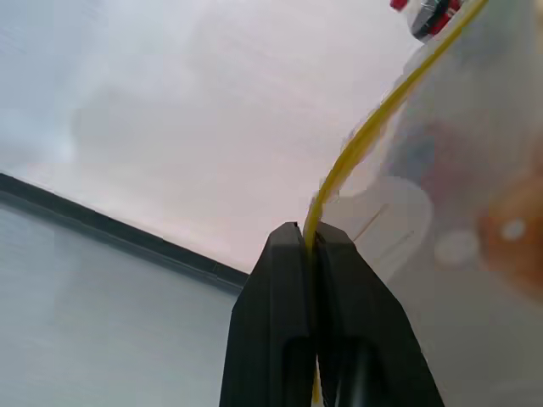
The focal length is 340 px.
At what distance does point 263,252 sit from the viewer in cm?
8.7

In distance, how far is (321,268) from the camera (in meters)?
0.07

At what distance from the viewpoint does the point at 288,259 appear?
2.98 inches

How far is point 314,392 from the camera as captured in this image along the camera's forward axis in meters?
0.07

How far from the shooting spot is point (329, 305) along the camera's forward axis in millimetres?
67

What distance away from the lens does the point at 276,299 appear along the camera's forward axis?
6.6cm

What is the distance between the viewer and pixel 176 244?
0.82 meters

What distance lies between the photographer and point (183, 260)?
0.82 m

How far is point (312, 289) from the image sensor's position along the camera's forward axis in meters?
0.07
